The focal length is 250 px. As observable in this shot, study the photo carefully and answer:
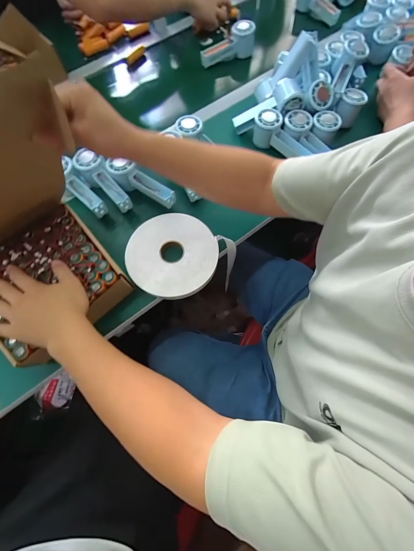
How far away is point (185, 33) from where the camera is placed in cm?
73.2

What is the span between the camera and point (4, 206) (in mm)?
392

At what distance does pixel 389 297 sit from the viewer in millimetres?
192

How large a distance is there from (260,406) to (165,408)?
31.6 cm

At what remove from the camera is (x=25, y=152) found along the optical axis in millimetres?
359

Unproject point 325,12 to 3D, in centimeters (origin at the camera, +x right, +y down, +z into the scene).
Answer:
(32.3, -71.9, 68.6)

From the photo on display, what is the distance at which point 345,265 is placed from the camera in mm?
280

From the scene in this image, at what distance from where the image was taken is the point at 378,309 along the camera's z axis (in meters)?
0.20

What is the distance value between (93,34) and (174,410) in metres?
0.95

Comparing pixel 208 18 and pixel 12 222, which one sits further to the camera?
pixel 208 18

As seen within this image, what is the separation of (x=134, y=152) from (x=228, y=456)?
0.37 m

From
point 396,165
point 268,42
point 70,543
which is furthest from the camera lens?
point 268,42

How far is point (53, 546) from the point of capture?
1.175ft

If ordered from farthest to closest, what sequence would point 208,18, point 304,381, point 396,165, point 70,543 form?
point 208,18 → point 70,543 → point 304,381 → point 396,165

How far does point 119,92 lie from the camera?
1107mm

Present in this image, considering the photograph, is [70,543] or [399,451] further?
[70,543]

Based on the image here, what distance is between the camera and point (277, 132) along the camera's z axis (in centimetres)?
52.7

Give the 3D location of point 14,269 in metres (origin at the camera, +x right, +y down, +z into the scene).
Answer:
(-0.297, -0.009, 0.387)

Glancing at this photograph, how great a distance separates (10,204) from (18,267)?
101 millimetres

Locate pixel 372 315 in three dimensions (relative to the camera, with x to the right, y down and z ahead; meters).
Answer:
(0.138, 0.034, 0.209)

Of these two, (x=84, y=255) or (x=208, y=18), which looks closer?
(x=84, y=255)

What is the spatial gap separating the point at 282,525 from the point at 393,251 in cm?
22.7

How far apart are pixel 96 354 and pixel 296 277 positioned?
20.11 inches
